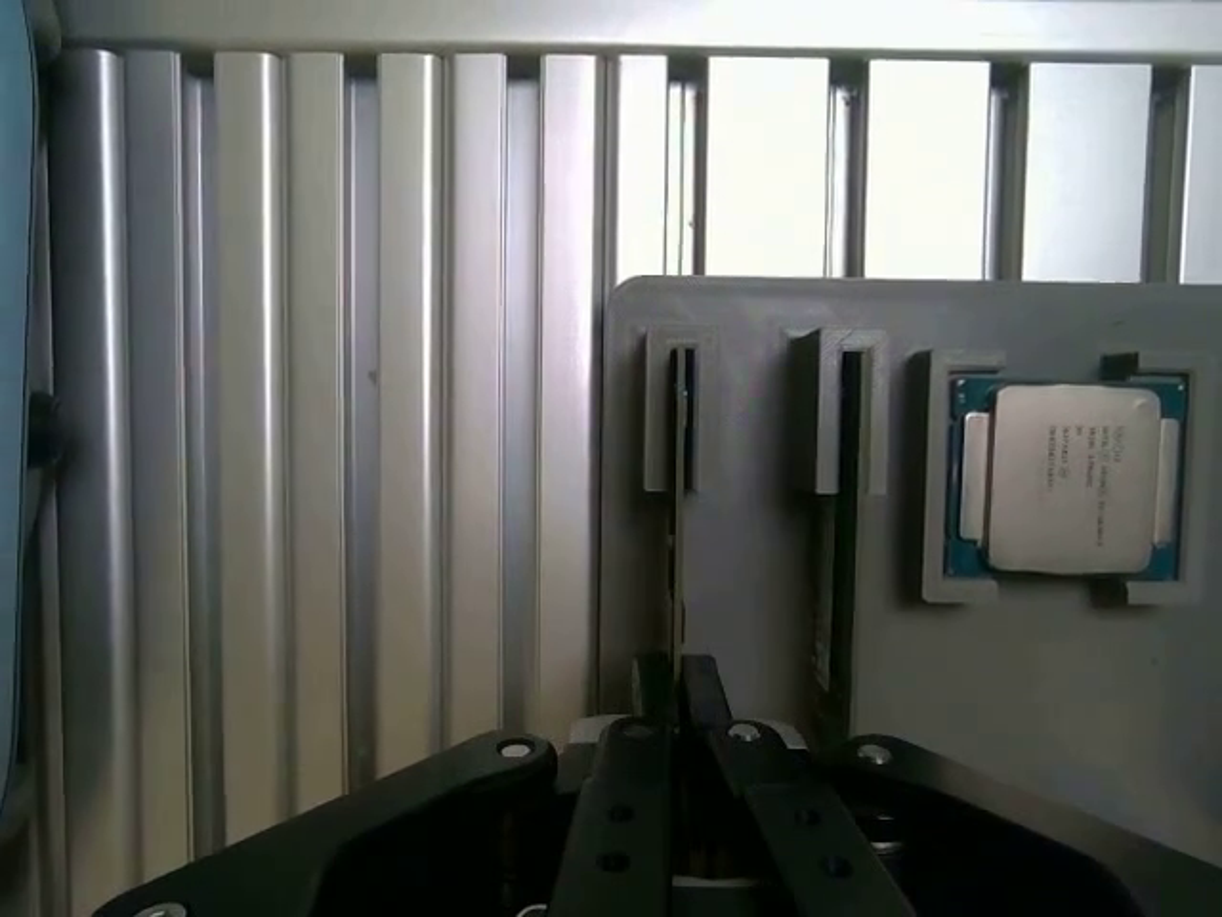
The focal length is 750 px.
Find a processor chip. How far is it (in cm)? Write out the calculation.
Location: (1075, 447)
Edge pixels: (1067, 574), (1079, 386)
Apparent size = √((1079 - 1067)² + (574 - 386)²) = 188 px
Actual size ≈ 4.2 cm
Distance from the camera = focal length · actual size / apparent size = 750 · 4.2 / 188 = 16.8 cm
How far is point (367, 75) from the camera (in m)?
0.188
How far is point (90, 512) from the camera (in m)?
0.189
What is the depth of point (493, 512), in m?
0.189
